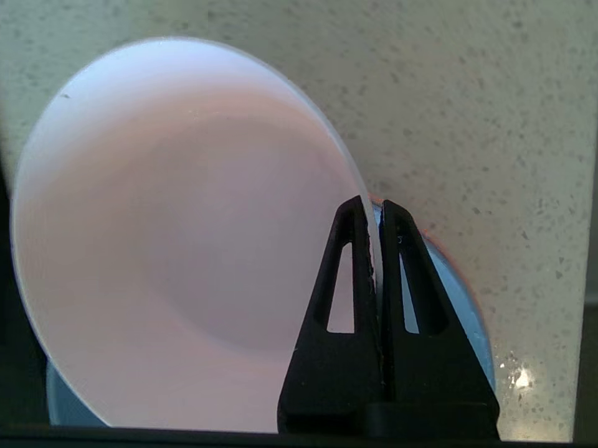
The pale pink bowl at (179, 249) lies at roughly 21.7 centimetres from the camera.
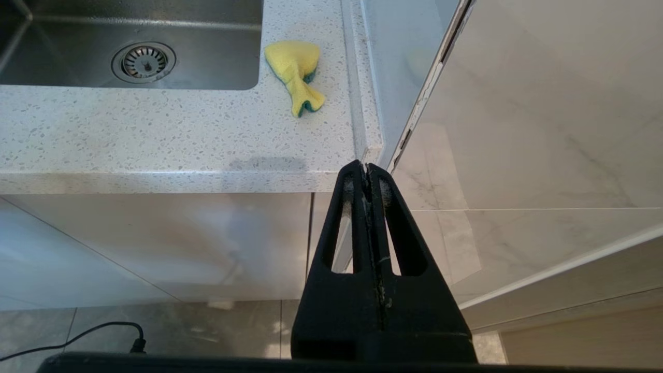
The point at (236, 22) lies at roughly 69.7 centimetres from the camera.
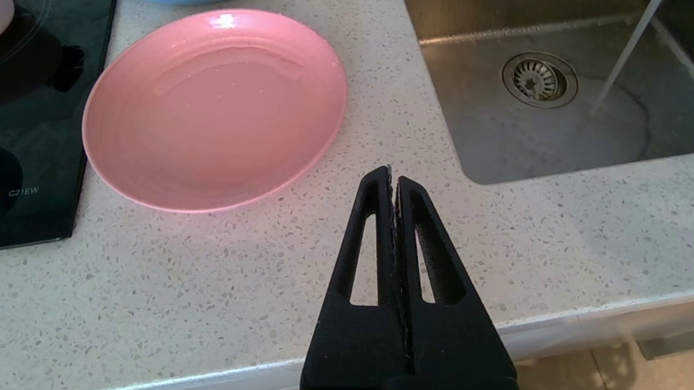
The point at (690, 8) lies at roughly 64.5 centimetres from the camera.
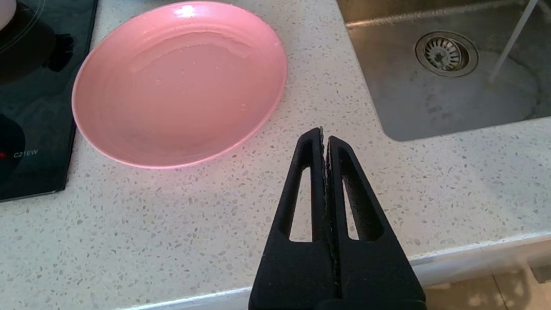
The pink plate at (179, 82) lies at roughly 35.0 centimetres from the camera.
